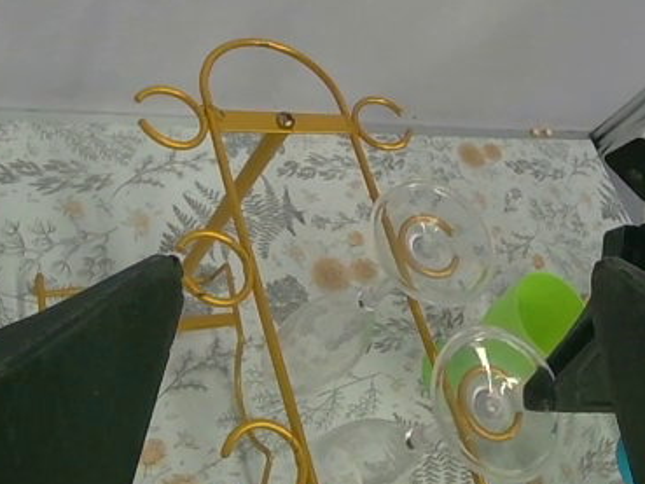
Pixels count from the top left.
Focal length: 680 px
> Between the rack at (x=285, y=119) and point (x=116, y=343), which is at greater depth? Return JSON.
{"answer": "rack at (x=285, y=119)"}
